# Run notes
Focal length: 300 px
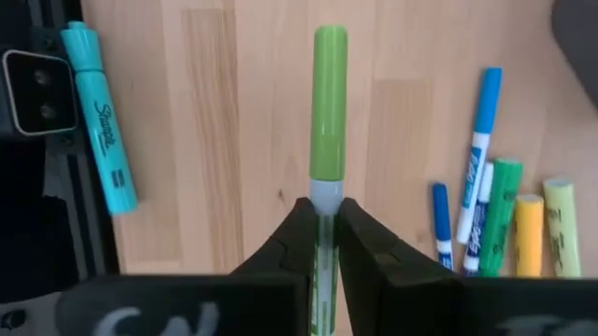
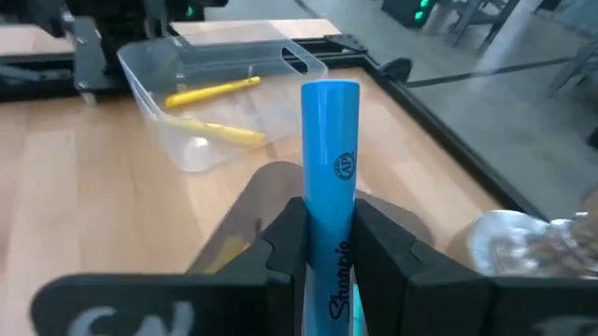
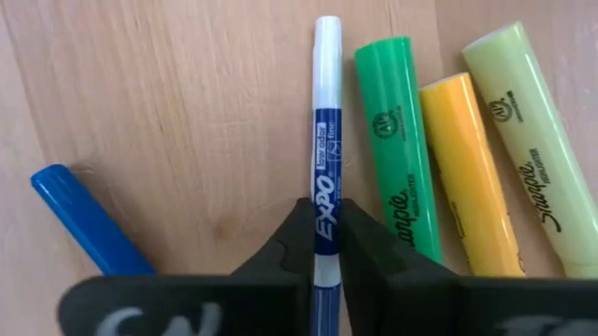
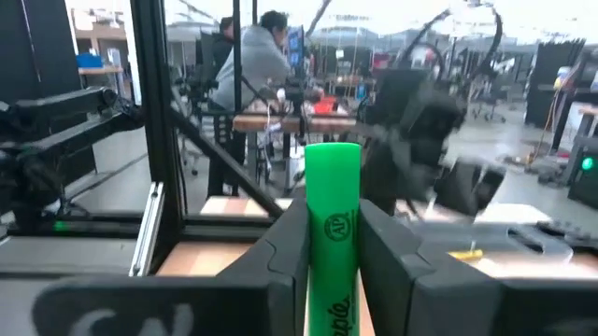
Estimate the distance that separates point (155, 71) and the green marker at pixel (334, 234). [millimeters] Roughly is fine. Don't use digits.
Four hundred fifteen millimetres
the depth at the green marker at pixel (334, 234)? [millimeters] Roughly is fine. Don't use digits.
Ninety-three millimetres
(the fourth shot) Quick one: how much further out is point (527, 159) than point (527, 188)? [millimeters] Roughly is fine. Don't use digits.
Six hundred thirteen millimetres
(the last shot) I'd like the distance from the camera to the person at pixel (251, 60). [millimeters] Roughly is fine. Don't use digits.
One thousand seven hundred forty-eight millimetres
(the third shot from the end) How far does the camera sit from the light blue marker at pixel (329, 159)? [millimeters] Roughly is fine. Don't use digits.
Eighty-eight millimetres
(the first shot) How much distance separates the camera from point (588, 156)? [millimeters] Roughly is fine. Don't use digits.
Two hundred forty-three millimetres
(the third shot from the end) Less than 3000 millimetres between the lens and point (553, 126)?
Yep
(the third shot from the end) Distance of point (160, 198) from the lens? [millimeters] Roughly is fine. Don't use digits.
Two hundred ninety-four millimetres
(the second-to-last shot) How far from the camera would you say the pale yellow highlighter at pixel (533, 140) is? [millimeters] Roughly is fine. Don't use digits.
Ninety-four millimetres
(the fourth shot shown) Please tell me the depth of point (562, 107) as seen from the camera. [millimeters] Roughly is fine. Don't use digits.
Three thousand two hundred thirty-two millimetres
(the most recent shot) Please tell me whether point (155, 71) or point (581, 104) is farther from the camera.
Point (581, 104)
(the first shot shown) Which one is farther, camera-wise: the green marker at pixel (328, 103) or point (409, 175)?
Point (409, 175)
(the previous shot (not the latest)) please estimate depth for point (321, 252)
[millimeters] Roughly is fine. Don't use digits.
Ninety-four millimetres
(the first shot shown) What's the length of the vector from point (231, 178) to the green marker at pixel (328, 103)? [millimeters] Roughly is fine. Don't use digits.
One hundred thirty-nine millimetres
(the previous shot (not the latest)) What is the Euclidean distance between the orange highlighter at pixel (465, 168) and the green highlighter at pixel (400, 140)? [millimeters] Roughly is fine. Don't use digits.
Twenty-four millimetres
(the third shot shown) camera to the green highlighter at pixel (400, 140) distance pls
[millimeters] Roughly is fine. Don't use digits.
Eighty-four millimetres
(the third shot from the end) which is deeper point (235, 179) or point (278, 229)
Point (235, 179)
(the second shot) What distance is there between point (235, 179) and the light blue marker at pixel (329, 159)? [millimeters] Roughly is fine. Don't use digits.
Two hundred forty-nine millimetres
